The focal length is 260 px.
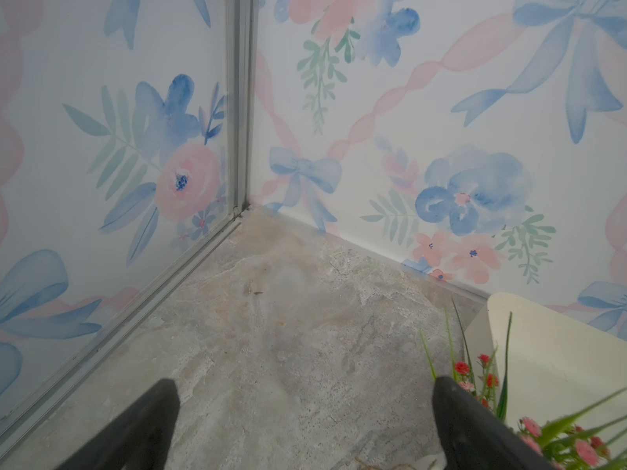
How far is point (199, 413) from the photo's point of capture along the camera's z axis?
0.260m

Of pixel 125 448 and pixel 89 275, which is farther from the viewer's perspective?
pixel 89 275

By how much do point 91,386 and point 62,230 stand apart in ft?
0.494

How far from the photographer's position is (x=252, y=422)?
26.4 centimetres

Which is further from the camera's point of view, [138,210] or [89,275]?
[138,210]

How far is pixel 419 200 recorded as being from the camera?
0.451m

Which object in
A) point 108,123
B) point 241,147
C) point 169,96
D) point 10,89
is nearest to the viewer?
point 10,89

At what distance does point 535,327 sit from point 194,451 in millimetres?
451

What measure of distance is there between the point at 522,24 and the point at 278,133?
13.83 inches

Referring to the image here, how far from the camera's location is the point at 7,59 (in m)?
0.185

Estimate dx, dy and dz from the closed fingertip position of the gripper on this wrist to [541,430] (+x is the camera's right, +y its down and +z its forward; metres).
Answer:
(0.146, 0.063, 0.073)

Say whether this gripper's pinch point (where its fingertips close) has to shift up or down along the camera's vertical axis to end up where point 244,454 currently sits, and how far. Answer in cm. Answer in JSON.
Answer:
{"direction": "down", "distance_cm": 14.3}

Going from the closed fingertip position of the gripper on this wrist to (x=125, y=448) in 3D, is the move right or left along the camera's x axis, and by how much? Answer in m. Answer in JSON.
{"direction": "left", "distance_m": 0.045}

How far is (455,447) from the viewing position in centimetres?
8.3

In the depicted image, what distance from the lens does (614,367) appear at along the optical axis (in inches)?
14.82

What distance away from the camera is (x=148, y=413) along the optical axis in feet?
0.244

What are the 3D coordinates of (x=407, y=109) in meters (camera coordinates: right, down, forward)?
(0.137, -0.172, 0.394)

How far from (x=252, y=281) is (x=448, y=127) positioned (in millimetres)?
356

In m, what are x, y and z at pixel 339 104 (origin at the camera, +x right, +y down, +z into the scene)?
(0.041, -0.193, 0.418)

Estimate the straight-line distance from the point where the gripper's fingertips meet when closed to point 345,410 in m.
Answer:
0.239

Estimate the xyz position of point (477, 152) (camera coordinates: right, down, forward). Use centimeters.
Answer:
(23.7, -11.3, 39.0)

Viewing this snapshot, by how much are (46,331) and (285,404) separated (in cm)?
26.7

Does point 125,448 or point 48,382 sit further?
point 48,382

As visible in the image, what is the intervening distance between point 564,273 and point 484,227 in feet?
0.465

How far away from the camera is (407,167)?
17.01 inches

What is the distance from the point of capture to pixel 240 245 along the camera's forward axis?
0.444 m

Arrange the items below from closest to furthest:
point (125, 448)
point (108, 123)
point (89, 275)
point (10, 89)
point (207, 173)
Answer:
point (125, 448) → point (10, 89) → point (108, 123) → point (89, 275) → point (207, 173)
